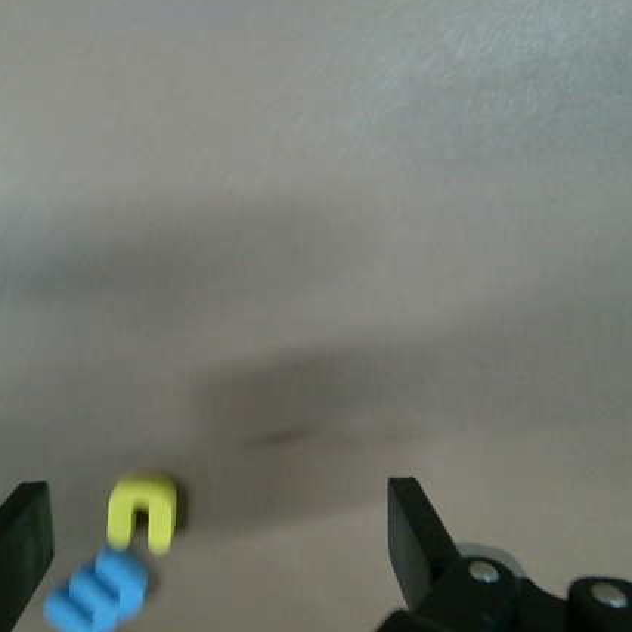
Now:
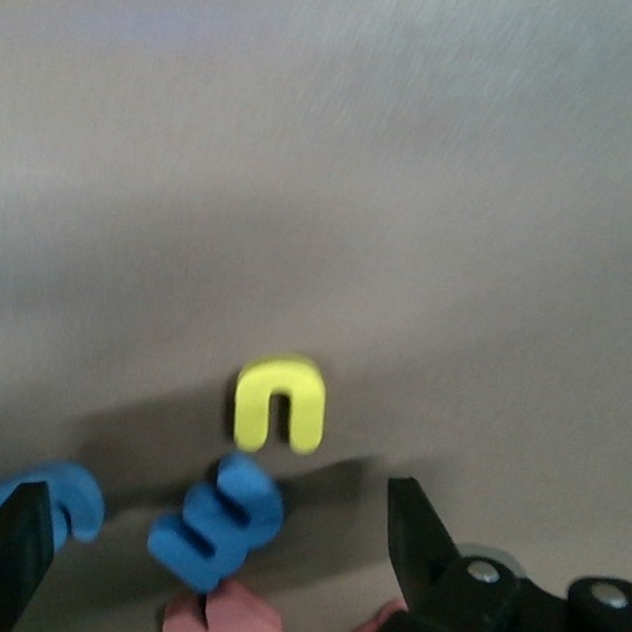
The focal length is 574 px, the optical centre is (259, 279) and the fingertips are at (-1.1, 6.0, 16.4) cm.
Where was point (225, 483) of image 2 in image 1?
[100, 570]
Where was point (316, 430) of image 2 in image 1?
[165, 539]
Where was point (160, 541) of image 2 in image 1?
[52, 608]
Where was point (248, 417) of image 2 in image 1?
[116, 526]
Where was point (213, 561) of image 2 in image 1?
[92, 627]
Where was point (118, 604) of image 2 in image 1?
out of view
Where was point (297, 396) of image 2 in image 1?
[152, 513]
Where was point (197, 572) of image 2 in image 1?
out of view
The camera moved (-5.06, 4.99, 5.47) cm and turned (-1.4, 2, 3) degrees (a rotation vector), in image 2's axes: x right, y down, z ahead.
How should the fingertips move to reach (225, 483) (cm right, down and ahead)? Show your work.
Match in image 1: (100, 570)
Lens distortion: small
Corrected for the turn = (100, 570) rotated by (1.4, -2, -3) degrees = (95, 564)
Shift in x = 95 - 225 = -130 px
Pixels from centre = 95 - 259 = -164 px
Depth = (focal length × move right - pixels from centre × move ahead) / shift = (574 × (-5.06) - (-164) × 5.47) / (-130) = (-2904.44 - (-897.08)) / (-130) = -2007.36 / (-130) = 15.4 cm
Right of the camera = (x - centre x) × depth / focal length = (225 - 259) × 15.4 / 574 = -0.9 cm
Down from the camera = (y - centre y) × depth / focal length = (483 - 279) × 15.4 / 574 = 5.5 cm
Offset = (right, down, depth) - fingertips = (-0.9, 5.5, 15.4) - (-1.1, 6.0, 16.4) = (0.2, -0.5, -1.0) cm
Would the fingertips close on that exact spot? yes
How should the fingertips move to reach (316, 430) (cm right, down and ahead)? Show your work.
Match in image 1: (165, 539)
Lens distortion: small
Corrected for the turn = (165, 539) rotated by (1.4, -2, -3) degrees = (159, 529)
Shift in x = 159 - 316 = -157 px
Pixels from centre = 159 - 259 = -100 px
Depth = (focal length × move right - pixels from centre × move ahead) / shift = (574 × (-5.06) - (-100) × 5.47) / (-157) = (-2904.44 - (-547)) / (-157) = -2357.44 / (-157) = 15.0 cm
Right of the camera = (x - centre x) × depth / focal length = (316 - 259) × 15.0 / 574 = 1.5 cm
Down from the camera = (y - centre y) × depth / focal length = (430 - 279) × 15.0 / 574 = 3.9 cm
Offset = (right, down, depth) - fingertips = (1.5, 3.9, 15.0) - (-1.1, 6.0, 16.4) = (2.6, -2.1, -1.4) cm
Would the fingertips close on that exact spot? no
